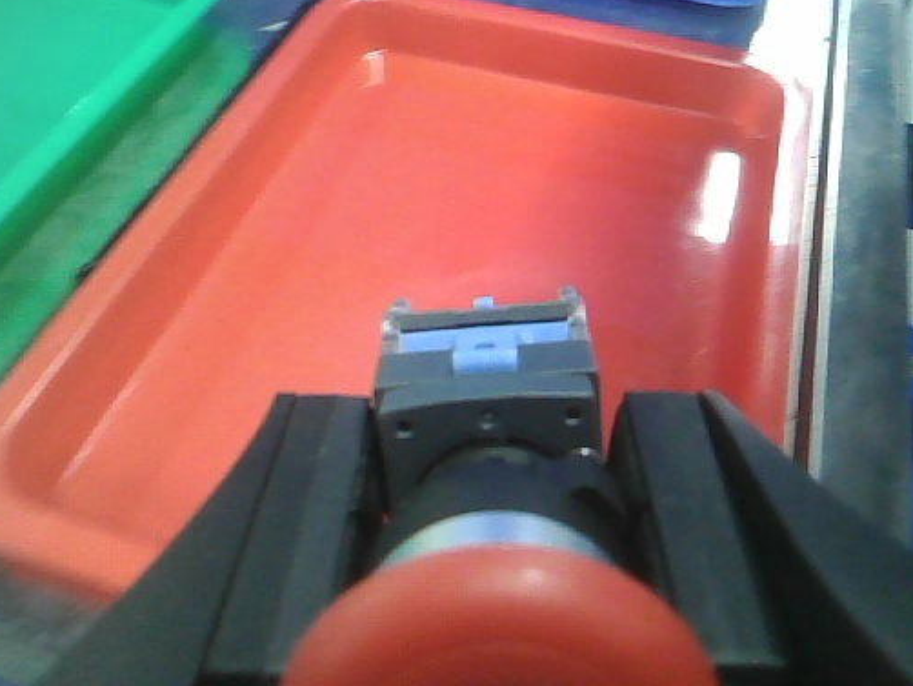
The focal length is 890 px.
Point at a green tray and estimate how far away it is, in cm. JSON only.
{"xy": [55, 26], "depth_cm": 51.4}
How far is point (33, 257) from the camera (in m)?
0.392
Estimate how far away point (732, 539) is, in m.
0.090
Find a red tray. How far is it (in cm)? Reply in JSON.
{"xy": [435, 150], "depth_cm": 44.7}
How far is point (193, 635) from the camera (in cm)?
7.2
